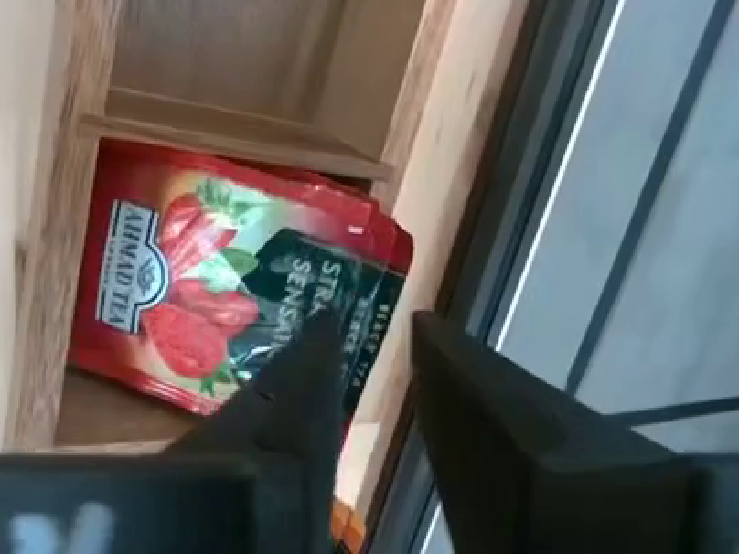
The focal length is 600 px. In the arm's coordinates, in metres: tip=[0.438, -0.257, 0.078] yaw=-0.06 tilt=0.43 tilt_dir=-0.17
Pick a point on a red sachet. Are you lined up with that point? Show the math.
Red sachet: at (213, 302)
Spot straight below the gripper: (309, 265)
Error right in the image: about -0.020 m
Error up in the image: about -0.009 m
Image right, in the arm's axes = (cos(yaw), sin(yaw)) = (cos(-0.06), sin(-0.06)) = (0.998, -0.060)
Image up, in the arm's axes = (-sin(yaw), cos(yaw)) = (0.060, 0.998)
Move = error right * image right + error up * image up = -0.020 * (0.998, -0.060) + (-0.009) * (0.060, 0.998) = (-0.021, -0.008) m
Goal = tip + move = (0.438, -0.257) + (-0.021, -0.008) = (0.417, -0.265) m
Distance to move = sqrt((-0.021)^2 + (-0.008)^2) = 0.022 m
Lined up (within 0.02 m)? 0.022 >= 0.02, so no
